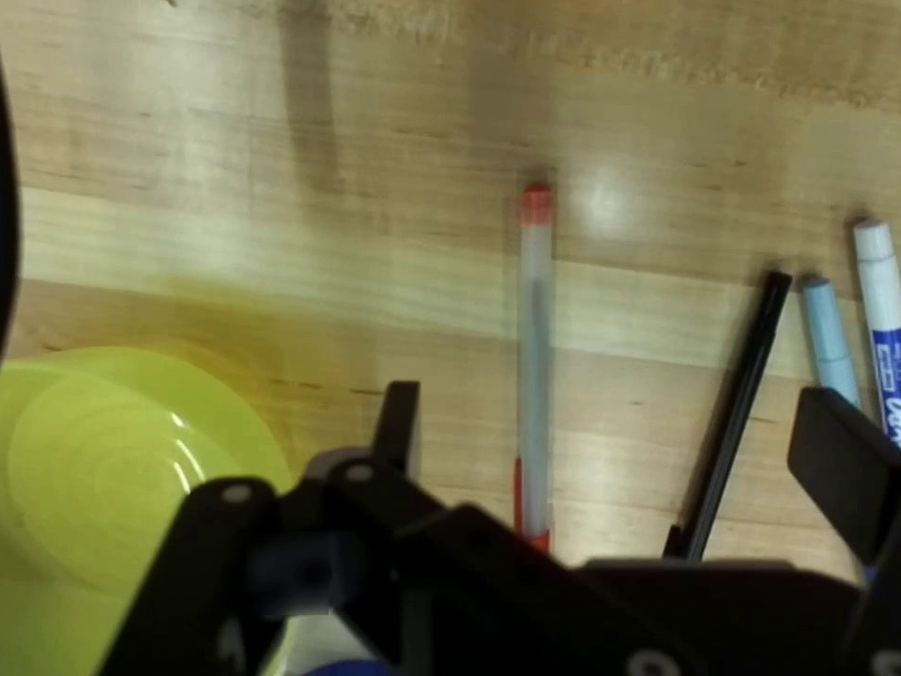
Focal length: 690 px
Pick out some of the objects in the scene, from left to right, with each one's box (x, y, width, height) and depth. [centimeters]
- red pen: [514, 184, 39, 368]; 21.6 cm
- black pen: [664, 270, 128, 291]; 22.4 cm
- light blue marker: [803, 277, 57, 130]; 20.0 cm

